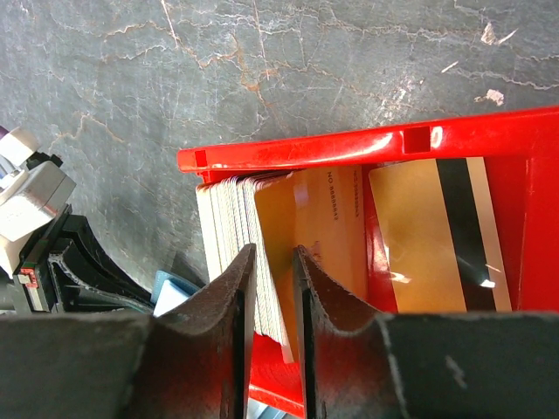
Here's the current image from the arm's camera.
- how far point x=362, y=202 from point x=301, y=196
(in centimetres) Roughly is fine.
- 5 cm
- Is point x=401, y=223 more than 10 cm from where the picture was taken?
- yes
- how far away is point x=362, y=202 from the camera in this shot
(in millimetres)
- 180 mm
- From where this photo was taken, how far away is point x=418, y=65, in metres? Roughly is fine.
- 0.16 m
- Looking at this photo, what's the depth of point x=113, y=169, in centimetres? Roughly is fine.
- 35 cm
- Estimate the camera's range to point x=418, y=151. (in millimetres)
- 96 mm
